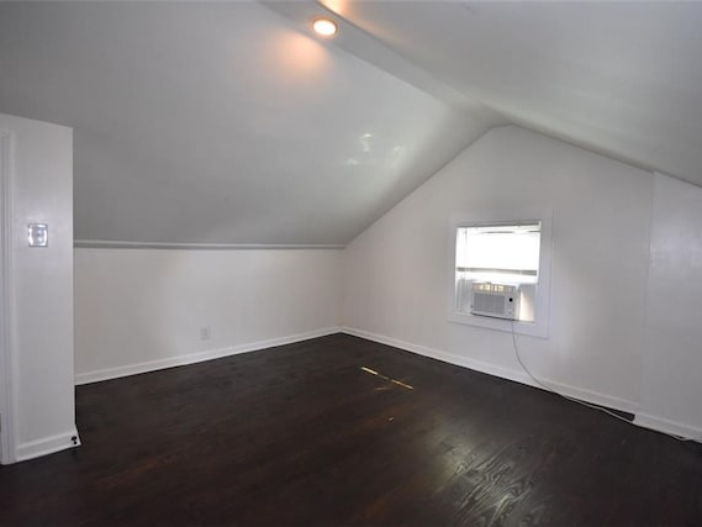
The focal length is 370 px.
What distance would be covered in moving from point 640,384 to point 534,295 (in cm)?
101

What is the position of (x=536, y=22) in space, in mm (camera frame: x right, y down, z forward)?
(549, -713, 1081)

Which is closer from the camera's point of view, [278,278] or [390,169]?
[390,169]

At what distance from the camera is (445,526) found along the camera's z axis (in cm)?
164

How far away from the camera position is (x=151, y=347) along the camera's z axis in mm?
3544

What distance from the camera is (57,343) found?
2240 mm

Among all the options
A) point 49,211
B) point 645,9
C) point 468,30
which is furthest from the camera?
point 49,211

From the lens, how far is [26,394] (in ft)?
7.06

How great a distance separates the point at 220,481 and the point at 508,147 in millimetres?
3500

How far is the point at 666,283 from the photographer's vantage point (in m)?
2.52

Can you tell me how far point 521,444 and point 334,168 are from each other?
2579 mm

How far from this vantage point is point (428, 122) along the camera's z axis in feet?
10.3

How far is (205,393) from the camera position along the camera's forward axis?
10.0ft

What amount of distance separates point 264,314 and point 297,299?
50cm

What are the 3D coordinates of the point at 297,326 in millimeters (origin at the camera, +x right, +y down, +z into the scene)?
(-683, 811, 4737)

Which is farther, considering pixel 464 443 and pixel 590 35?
pixel 464 443

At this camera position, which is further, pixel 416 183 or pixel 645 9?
pixel 416 183

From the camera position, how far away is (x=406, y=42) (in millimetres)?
1792

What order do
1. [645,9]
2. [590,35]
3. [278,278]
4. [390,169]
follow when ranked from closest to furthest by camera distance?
[645,9] < [590,35] < [390,169] < [278,278]

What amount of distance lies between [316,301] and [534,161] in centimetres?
304

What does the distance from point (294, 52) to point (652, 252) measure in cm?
275

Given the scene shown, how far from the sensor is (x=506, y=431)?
2.51 meters

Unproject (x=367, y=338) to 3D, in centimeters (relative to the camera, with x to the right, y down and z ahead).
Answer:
(21, 99, 485)
